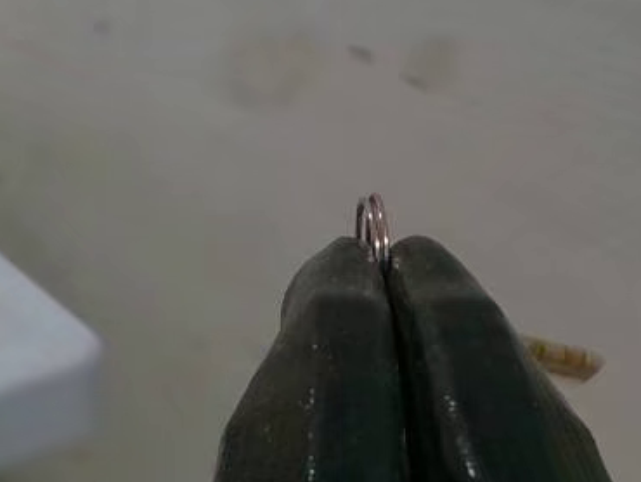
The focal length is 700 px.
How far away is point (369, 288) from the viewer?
0.079 meters

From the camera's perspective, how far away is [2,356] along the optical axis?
29.8 centimetres

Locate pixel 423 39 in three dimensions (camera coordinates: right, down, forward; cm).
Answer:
(4.5, -8.7, 30.1)

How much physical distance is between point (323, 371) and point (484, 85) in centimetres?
24.2

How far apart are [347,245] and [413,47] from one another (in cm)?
22.8

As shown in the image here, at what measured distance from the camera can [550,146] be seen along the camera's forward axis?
26.9 centimetres

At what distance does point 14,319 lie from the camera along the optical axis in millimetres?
326

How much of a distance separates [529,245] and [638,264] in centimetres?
4.2

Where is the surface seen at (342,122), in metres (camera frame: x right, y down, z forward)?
(0.011, -0.058, 0.341)

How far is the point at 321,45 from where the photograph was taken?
342 millimetres

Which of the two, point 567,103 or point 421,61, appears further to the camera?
point 421,61

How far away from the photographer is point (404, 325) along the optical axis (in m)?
0.075

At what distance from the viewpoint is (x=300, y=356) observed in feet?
0.223

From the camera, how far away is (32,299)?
344 mm

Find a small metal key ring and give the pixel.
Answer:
(371, 226)

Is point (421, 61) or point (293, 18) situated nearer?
point (421, 61)

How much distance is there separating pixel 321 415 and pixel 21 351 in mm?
279

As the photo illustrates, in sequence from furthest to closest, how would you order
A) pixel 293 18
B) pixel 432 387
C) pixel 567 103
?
pixel 293 18 > pixel 567 103 > pixel 432 387
